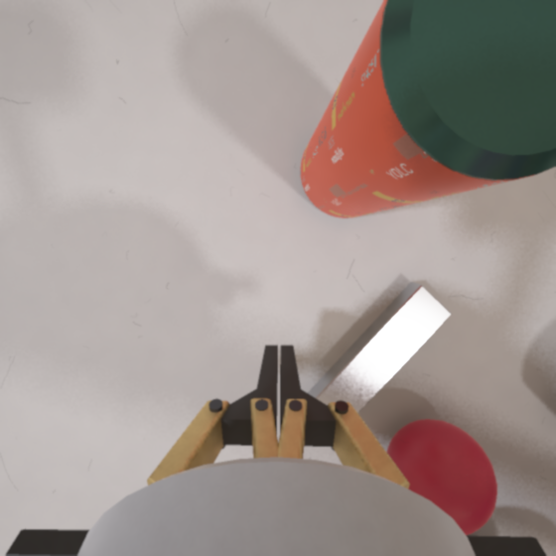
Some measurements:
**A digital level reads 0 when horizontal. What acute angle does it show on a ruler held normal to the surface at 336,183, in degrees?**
about 0°

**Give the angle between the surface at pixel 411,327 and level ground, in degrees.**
about 0°

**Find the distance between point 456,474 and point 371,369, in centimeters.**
about 6.2 cm

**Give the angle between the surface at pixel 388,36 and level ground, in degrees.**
about 45°

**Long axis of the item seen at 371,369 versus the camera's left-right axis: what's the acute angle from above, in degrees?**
about 48°

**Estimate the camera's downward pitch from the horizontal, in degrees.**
about 83°

